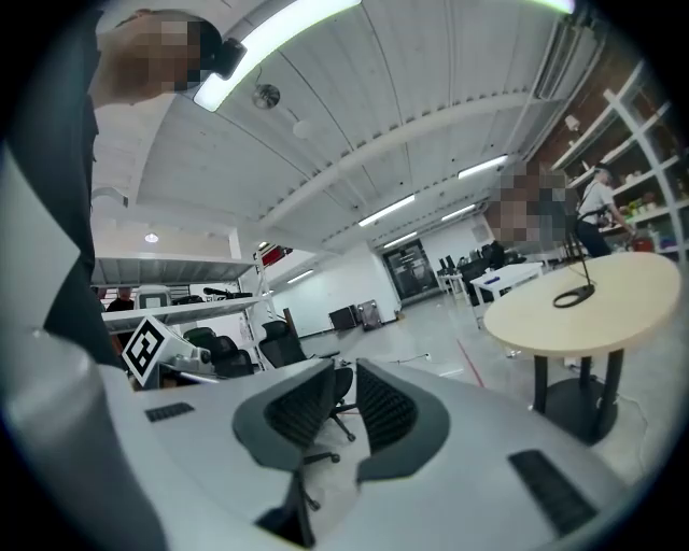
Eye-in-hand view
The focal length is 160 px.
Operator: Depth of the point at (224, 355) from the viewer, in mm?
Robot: Around 956 millimeters.
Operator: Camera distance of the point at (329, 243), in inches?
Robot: It's roughly 171.4 inches from the lens.
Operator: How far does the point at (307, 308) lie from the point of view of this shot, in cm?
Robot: I'd say 490.5 centimeters.
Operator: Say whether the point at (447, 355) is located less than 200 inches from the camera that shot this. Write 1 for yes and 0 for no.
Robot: 1
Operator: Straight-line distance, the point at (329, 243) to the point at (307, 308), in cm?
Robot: About 209.5 centimeters, straight-line.
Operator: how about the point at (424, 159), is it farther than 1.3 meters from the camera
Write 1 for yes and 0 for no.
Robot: 1
